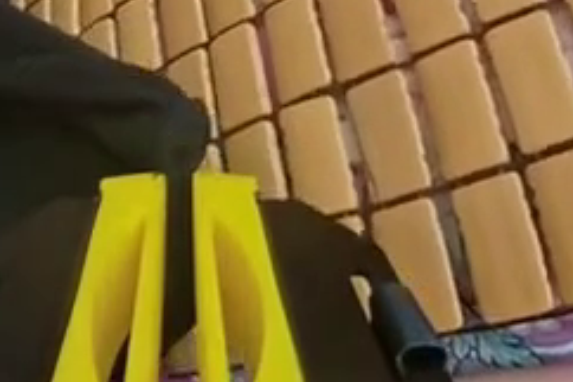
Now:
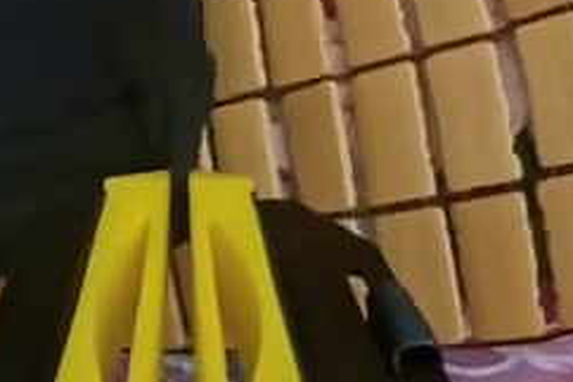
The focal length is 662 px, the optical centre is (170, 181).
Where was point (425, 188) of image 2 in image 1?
[498, 156]
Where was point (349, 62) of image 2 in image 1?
[411, 50]
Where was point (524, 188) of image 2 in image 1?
out of view
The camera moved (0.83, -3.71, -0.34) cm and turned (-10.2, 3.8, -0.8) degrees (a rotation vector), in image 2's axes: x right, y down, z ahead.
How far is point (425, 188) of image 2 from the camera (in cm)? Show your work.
Same point in image 1: (498, 156)
Lens distortion: too large to triangulate
Depth by eye ≈ 17.0 cm
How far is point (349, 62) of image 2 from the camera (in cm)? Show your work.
Same point in image 1: (411, 50)
Lens distortion: too large to triangulate
Depth by eye ≈ 18.5 cm
